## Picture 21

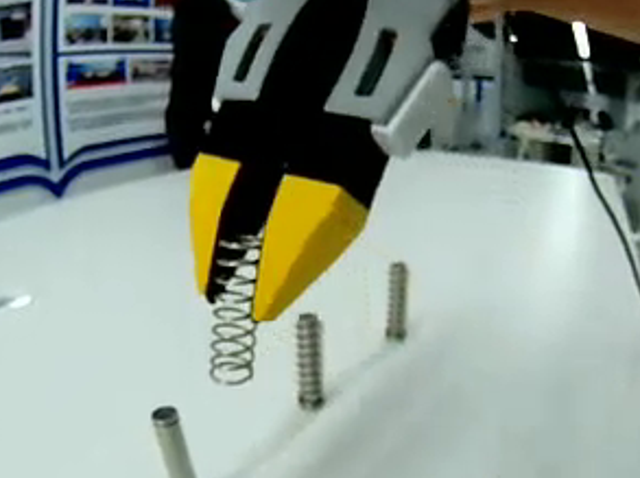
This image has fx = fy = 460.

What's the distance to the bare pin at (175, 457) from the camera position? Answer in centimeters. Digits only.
16.7

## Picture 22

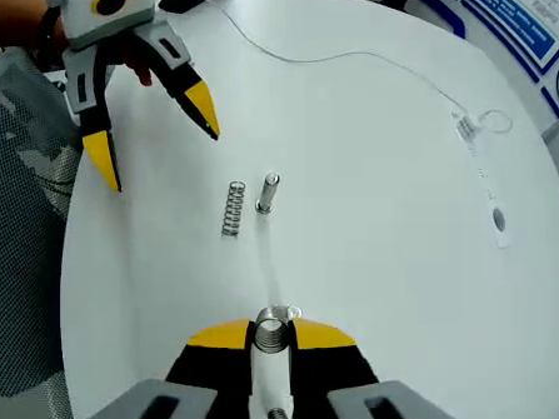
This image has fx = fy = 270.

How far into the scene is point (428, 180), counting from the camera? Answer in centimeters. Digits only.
31.8

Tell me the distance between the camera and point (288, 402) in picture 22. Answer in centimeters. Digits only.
19.2

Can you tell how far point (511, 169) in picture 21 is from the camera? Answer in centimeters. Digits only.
131.4

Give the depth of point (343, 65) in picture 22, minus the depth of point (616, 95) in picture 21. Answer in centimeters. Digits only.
-375.7

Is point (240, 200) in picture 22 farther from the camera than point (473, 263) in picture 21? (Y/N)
N.

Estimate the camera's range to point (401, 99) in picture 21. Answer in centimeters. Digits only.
13.1

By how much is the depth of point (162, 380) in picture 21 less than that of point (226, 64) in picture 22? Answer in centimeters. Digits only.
4.8

